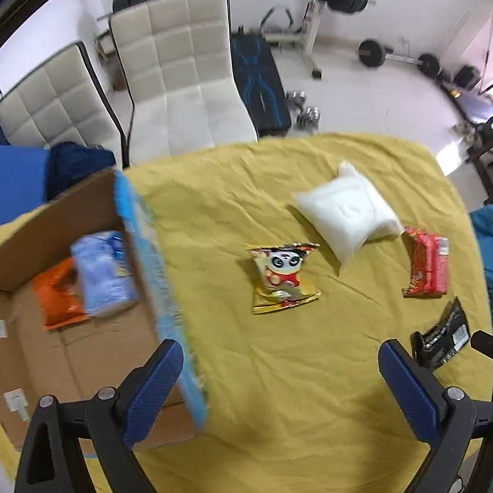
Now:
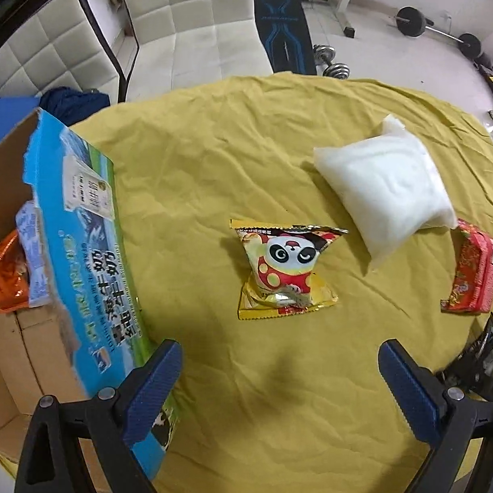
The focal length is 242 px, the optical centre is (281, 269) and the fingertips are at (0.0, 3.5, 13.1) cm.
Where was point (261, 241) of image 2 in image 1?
[265, 255]
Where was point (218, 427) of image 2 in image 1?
[244, 403]
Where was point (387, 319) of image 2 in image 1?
[362, 307]
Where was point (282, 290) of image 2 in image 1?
[281, 287]
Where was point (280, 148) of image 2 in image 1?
[270, 196]
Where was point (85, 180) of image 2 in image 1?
[145, 222]
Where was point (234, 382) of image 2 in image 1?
[254, 364]
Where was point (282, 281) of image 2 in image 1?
[281, 280]
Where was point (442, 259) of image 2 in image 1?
[397, 258]
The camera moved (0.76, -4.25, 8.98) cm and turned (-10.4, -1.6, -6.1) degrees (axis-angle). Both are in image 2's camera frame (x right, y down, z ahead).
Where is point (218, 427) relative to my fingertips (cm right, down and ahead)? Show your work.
Match in image 1: (244, 403)
Lens distortion: too large to triangulate
Depth by eye ≈ 18.8 cm
Right of the camera ≈ -6.0 cm
Down from the camera ≈ 15.0 cm
From the fingertips = (right, down, depth) - fingertips = (-6.0, 15.0, 18.8) - (0.0, 3.5, 13.1) = (-6.0, 11.5, 5.7) cm
Between the fingers? no
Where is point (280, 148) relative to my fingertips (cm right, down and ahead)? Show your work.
Match in image 1: (270, 196)
Lens distortion: too large to triangulate
Depth by eye ≈ 18.9 cm
Right of the camera ≈ 0.0 cm
Down from the camera ≈ -10.3 cm
From the fingertips = (right, down, depth) - fingertips = (0.0, -10.3, 18.9) - (0.0, 3.5, 13.1) = (0.0, -13.8, 5.8) cm
Between the fingers? no
